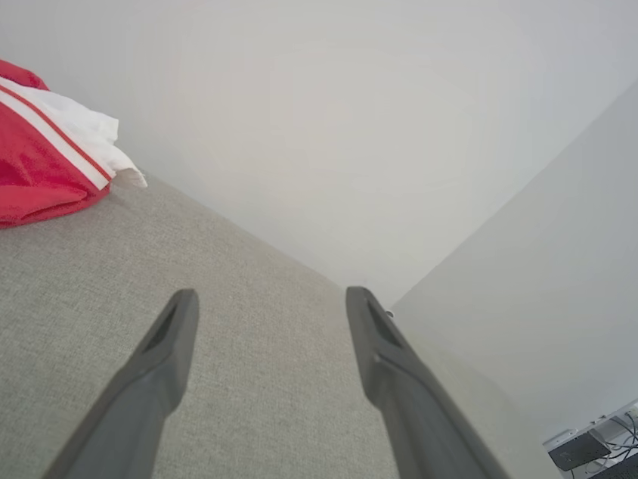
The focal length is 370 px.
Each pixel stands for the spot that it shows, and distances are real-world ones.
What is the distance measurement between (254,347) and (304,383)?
0.148 ft

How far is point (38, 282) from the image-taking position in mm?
194

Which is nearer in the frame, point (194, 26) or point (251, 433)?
point (251, 433)

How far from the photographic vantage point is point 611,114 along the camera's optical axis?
585 millimetres

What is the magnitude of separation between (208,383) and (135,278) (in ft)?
0.28

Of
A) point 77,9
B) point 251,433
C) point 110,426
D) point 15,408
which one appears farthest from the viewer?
point 77,9

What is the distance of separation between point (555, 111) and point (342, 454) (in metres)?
0.57

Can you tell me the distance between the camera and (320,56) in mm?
470

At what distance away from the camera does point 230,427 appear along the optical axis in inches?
8.34

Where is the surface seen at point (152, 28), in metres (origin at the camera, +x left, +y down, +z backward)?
(0.199, -0.254, -0.418)

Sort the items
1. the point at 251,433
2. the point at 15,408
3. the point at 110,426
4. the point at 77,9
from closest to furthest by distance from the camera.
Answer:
the point at 110,426 → the point at 15,408 → the point at 251,433 → the point at 77,9

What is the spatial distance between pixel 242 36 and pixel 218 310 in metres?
0.35

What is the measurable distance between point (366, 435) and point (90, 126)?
1.020 feet

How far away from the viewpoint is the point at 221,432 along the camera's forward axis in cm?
20.6

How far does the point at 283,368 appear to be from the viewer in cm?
26.8

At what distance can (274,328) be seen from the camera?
29.0 cm

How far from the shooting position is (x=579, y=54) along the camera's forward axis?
530 mm

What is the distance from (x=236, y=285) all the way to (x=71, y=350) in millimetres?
135

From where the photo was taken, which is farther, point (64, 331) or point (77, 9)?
point (77, 9)

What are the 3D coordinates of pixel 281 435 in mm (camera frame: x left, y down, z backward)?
(23, 123, -230)

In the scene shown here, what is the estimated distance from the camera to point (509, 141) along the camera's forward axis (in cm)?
58.2

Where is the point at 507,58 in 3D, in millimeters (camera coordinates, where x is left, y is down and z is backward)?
(-254, -244, -517)

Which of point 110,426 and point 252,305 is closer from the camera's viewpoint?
point 110,426
